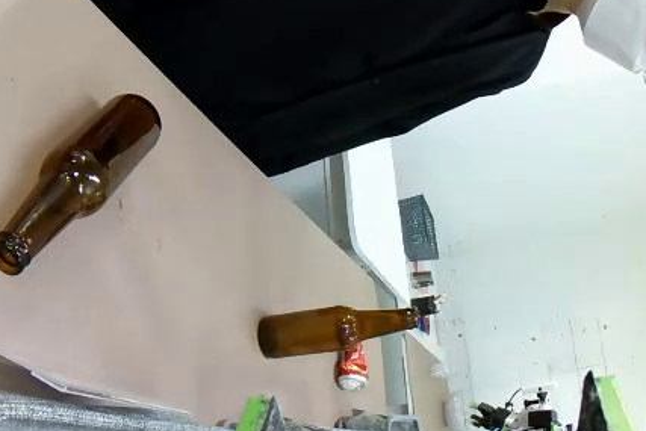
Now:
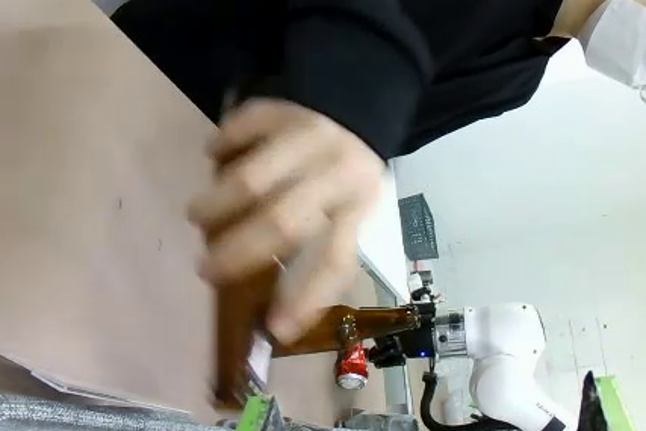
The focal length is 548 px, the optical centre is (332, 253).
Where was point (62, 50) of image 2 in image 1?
[62, 51]
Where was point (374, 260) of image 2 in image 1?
[374, 261]
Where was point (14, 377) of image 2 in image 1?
[14, 377]
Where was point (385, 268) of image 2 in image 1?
[384, 269]
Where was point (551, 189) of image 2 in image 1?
[551, 190]
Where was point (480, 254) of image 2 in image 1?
[480, 255]
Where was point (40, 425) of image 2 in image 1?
[40, 425]
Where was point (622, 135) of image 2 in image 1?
[622, 135]
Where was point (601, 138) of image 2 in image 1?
[601, 138]
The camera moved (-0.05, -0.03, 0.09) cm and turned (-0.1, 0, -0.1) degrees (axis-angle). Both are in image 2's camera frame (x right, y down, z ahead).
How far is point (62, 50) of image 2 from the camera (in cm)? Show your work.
Same point in image 1: (62, 51)
Lens distortion: too large to triangulate
Depth by eye ≈ 39.1 cm
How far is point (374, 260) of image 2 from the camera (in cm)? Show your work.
Same point in image 1: (374, 261)
Lens distortion: small
Without the rotation = (374, 261) rotated by (0.1, 0, 0.1) degrees = (374, 260)
Disparity in x = 374 − 374 = 0 px, too small to triangulate
Depth by eye ≈ 135.2 cm
